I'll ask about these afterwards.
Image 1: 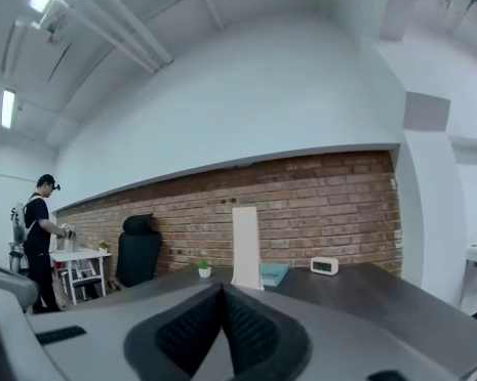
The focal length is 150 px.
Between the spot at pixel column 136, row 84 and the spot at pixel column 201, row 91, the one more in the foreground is the spot at pixel column 201, row 91.
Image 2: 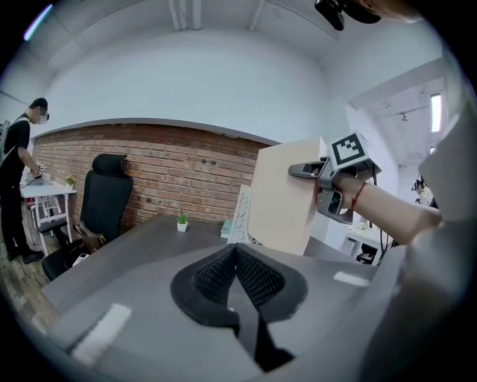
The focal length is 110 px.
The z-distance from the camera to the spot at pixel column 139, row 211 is 0.709 meters.
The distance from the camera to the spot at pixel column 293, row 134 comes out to 0.801 meters.
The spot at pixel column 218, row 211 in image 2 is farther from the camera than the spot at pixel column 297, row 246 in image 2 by 0.602 meters.
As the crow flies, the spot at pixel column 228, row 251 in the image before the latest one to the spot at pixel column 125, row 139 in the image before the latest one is 1.495 meters.
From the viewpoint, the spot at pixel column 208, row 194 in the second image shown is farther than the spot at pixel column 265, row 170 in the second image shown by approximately 0.433 meters.
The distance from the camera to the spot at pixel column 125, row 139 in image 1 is 1.345 meters.
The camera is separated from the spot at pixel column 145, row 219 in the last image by 0.718 meters.
